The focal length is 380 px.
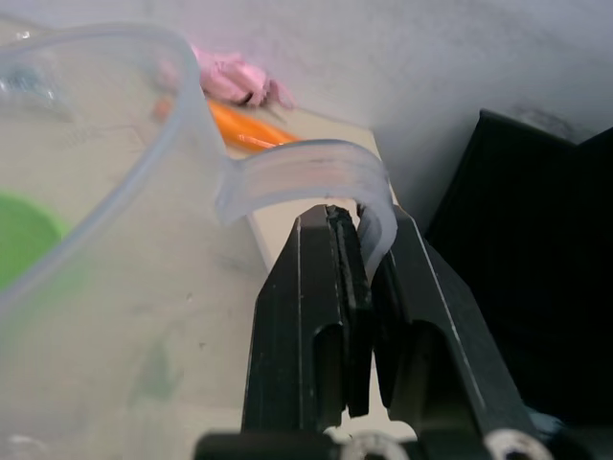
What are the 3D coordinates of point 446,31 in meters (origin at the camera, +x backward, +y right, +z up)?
(-0.624, 0.237, 0.330)

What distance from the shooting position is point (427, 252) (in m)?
0.066

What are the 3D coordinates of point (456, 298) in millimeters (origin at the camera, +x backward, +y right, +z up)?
(-61, 24, -12)

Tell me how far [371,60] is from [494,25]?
217mm

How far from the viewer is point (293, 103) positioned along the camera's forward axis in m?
0.662

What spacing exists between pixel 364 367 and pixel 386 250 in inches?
0.80

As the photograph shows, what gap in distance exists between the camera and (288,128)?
0.621 meters

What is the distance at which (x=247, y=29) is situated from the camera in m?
0.580

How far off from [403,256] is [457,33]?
697mm

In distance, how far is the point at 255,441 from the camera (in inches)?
2.15

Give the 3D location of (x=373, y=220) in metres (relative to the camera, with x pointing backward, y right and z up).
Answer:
(-0.069, 0.012, 0.001)

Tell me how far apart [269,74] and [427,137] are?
353mm

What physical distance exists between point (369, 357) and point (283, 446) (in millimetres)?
19

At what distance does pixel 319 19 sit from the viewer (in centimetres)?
58.7

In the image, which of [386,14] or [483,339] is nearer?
[483,339]

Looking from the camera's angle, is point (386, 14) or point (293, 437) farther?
point (386, 14)

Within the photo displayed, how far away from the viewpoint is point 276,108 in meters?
0.644

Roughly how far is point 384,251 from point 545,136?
80.5 centimetres

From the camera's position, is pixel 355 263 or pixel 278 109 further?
pixel 278 109

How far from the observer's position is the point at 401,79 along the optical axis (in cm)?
67.2

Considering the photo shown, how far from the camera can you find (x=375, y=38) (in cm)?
61.7
